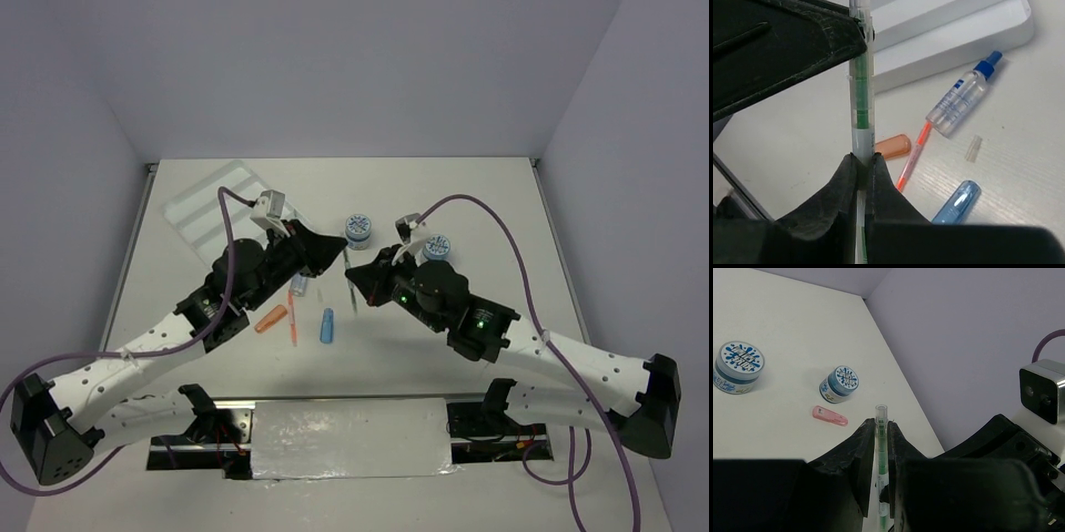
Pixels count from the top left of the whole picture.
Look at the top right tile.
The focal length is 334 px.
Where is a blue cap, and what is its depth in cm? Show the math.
Position in the image: (955, 202)
Edge pixels: (949, 199), (969, 214)
Apparent size = √((969 − 949)² + (214 − 199)²) = 25 px
Physical size ≈ 2.7 cm
Distance from the camera = focal length × physical size / apparent size = 334 × 2.7 / 25 = 36.1 cm
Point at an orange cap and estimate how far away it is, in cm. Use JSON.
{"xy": [892, 146], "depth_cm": 45.0}
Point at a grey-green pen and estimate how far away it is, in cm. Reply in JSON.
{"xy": [862, 81], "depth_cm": 13.3}
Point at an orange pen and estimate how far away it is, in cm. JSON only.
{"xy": [914, 153], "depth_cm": 43.5}
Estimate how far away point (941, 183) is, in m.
0.407
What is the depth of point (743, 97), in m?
0.127
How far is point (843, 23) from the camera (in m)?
0.120
